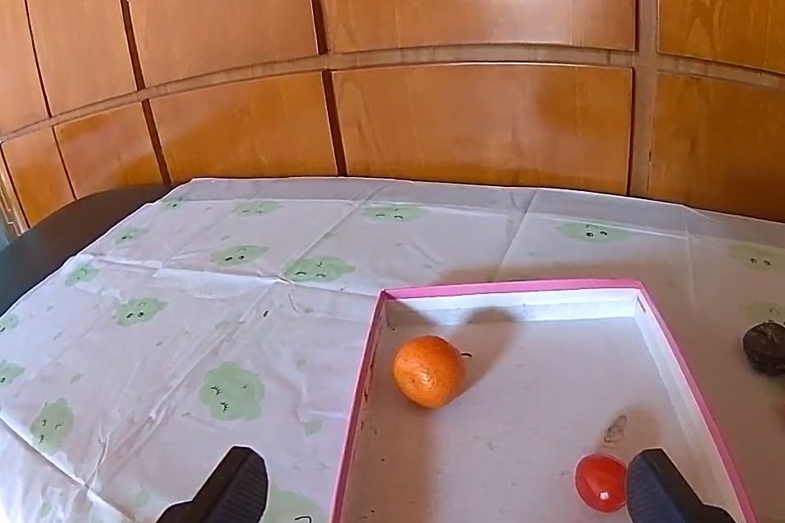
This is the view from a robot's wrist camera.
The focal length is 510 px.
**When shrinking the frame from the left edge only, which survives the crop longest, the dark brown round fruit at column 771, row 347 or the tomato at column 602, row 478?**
The dark brown round fruit.

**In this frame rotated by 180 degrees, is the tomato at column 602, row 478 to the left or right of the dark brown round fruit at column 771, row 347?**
Right.

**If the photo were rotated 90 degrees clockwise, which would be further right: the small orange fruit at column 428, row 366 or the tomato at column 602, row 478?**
The small orange fruit.

